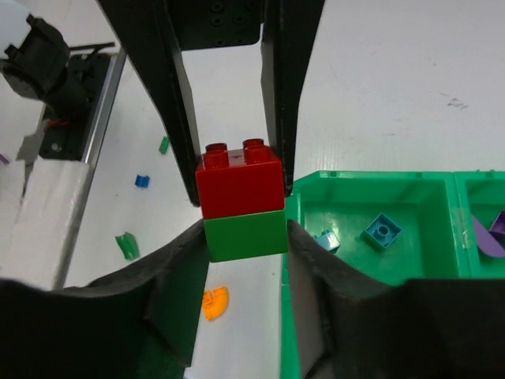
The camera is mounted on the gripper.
the depth move for the green brick located at [256, 234] to reach the green tray located at [432, 205], relative to the camera, is farther
If the robot picked up the red lego located at [239, 181], it would carry it to the green tray located at [432, 205] by moving it to the right in the frame.
Carrying the green brick located at [256, 234] to the green tray located at [432, 205] means a horizontal move to the right in the frame.
the depth move for the green tray located at [432, 205] to reach the red lego located at [239, 181], relative to the camera, is closer
